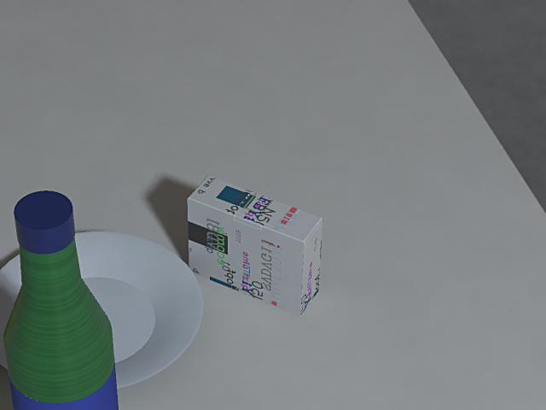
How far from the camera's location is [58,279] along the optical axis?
0.76 metres

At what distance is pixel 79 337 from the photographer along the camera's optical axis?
2.564ft

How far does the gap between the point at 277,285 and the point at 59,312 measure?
259 millimetres

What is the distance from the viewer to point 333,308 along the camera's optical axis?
1.02m

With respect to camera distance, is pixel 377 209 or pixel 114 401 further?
pixel 377 209

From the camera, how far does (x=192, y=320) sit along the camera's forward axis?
0.98 m

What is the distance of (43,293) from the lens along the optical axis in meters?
0.76

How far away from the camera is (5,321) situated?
3.234ft

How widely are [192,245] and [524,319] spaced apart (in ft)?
0.78

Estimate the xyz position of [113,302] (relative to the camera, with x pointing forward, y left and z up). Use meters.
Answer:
(1.012, 0.111, -0.068)

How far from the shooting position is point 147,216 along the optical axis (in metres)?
1.08

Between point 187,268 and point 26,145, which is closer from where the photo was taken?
point 187,268

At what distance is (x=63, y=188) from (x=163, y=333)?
0.586 ft

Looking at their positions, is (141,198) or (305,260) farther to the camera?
(141,198)

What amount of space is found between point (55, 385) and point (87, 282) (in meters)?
0.24

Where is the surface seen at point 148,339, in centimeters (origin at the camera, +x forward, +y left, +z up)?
(98.7, 8.4, -9.1)

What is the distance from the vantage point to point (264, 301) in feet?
3.34
